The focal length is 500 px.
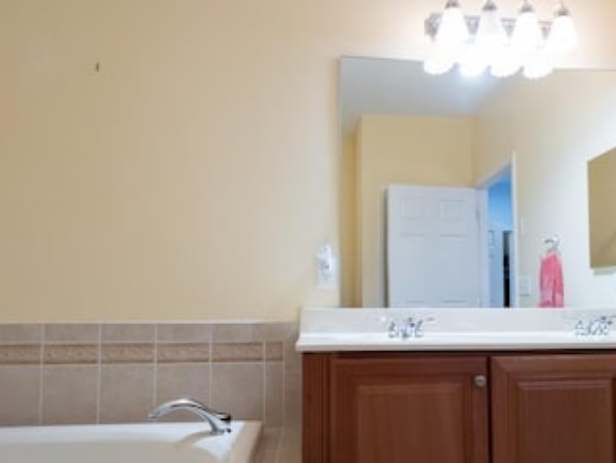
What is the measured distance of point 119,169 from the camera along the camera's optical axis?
1890 mm

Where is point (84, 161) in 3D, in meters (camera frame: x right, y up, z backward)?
(-0.76, 0.23, -1.89)

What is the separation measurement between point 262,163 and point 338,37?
560mm

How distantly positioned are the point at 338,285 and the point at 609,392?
0.94 m

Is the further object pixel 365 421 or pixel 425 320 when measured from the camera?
pixel 425 320

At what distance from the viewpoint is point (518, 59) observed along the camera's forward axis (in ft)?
6.37

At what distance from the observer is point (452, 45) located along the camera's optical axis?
75.7 inches

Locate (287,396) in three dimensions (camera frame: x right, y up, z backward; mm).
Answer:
(-61, -593, -1759)

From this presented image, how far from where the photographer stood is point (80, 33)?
1.96 metres

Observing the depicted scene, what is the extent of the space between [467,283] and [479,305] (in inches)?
3.6

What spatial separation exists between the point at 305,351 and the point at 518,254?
1.01 metres

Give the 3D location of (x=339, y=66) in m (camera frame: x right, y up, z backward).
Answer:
(0.14, 0.60, -1.95)

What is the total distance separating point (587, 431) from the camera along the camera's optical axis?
127 cm

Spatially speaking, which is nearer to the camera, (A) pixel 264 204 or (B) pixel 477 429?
(B) pixel 477 429

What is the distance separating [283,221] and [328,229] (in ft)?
0.54

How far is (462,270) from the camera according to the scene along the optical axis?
184 centimetres

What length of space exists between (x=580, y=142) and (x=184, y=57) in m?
1.55

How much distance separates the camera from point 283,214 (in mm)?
1874

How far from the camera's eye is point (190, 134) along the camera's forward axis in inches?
75.2

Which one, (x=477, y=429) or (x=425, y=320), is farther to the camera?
(x=425, y=320)

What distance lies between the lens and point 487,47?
1936mm
